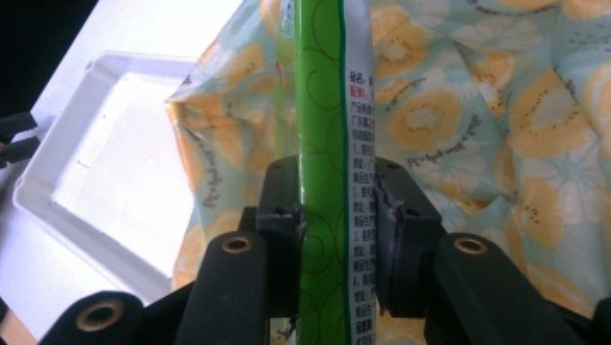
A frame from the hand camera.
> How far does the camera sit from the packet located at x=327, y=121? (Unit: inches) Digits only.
3.3
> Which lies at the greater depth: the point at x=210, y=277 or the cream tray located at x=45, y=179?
cream tray located at x=45, y=179
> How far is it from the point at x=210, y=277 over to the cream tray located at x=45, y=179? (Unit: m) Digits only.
0.478
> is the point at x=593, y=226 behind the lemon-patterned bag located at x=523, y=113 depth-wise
No.
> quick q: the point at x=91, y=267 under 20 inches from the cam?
Yes.
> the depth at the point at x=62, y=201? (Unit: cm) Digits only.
42.7
